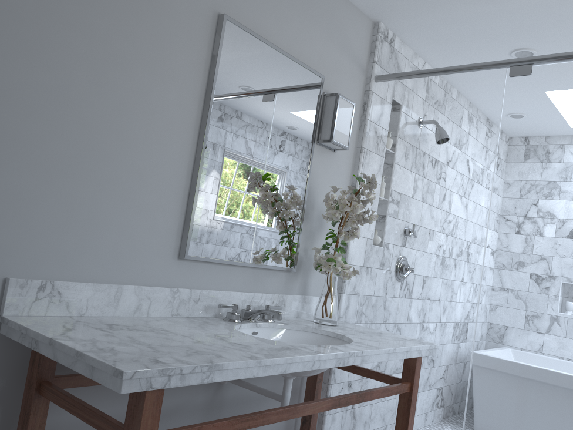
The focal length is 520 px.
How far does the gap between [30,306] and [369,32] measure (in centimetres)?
225

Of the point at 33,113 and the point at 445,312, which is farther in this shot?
the point at 445,312

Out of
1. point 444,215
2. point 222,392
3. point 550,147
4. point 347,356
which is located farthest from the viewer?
point 550,147

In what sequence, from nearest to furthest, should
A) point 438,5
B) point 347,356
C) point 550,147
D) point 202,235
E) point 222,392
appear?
point 347,356 < point 202,235 < point 222,392 < point 438,5 < point 550,147

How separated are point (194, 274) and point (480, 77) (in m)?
5.88

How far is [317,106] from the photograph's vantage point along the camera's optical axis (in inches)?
101

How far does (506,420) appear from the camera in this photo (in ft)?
16.3

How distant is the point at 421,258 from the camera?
5829 mm

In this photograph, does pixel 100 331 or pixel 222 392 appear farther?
pixel 222 392

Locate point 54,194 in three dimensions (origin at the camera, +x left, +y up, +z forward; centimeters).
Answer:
(72, 6, 161)

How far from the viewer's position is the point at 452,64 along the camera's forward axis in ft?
11.0

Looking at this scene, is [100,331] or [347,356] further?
[347,356]

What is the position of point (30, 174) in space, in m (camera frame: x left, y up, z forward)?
(0.76, 0.12, 1.55)

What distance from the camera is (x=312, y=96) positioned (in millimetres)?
2522

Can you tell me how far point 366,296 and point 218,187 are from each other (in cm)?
371

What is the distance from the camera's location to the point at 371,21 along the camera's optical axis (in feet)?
9.61

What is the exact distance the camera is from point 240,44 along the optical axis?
2135 millimetres

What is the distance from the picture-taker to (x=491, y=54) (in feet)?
10.3

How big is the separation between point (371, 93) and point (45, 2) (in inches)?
70.9

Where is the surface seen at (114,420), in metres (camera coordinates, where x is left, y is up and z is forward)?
(0.43, -0.51, 1.29)

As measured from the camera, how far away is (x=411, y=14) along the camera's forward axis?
9.18 ft

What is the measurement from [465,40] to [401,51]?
0.37m

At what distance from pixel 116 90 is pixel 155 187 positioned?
362 mm
